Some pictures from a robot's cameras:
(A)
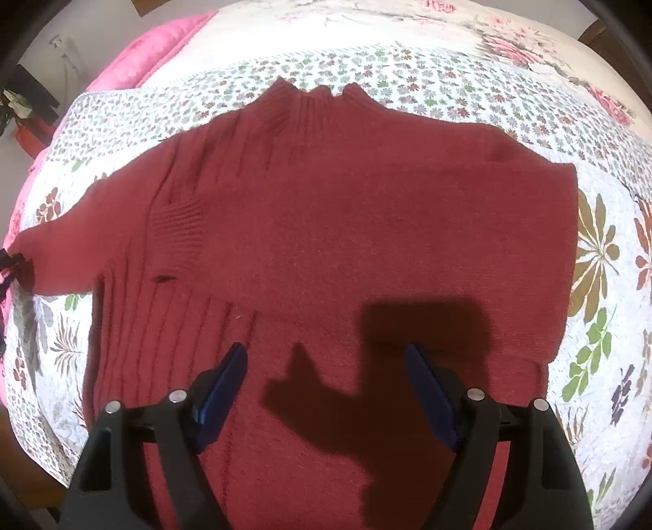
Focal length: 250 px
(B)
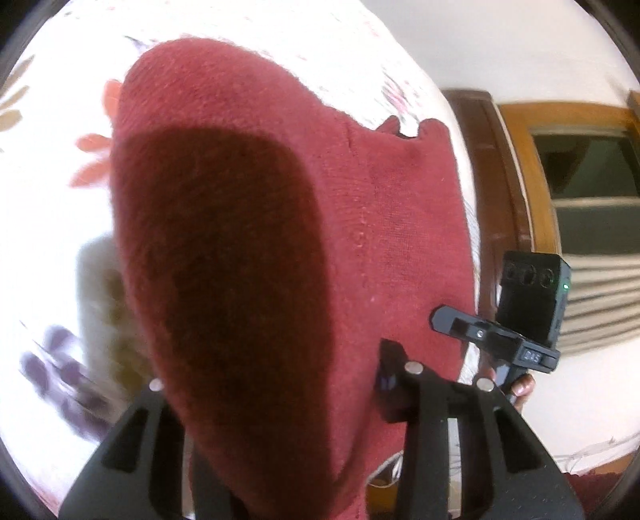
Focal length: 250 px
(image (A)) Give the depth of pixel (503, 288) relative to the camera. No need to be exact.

Pixel (503, 288) lies at roughly 14 cm from the camera.

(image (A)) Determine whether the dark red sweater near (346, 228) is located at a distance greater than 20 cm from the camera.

No

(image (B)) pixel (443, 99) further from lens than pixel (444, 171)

Yes

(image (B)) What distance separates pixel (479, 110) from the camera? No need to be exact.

Pixel (479, 110) is at a depth of 96 cm.

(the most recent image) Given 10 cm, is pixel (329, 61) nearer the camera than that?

No

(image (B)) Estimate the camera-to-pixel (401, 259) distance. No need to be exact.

Along the camera's viewing axis, pixel (401, 259) is 12 cm out.

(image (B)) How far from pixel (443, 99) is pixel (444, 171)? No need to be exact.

From pixel (444, 171) to pixel (443, 99) it is 106 cm.

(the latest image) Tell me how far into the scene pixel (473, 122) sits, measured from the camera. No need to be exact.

Pixel (473, 122) is at a depth of 98 cm.

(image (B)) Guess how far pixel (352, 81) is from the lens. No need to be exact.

The z-distance from the camera to pixel (352, 81) is 32 cm.

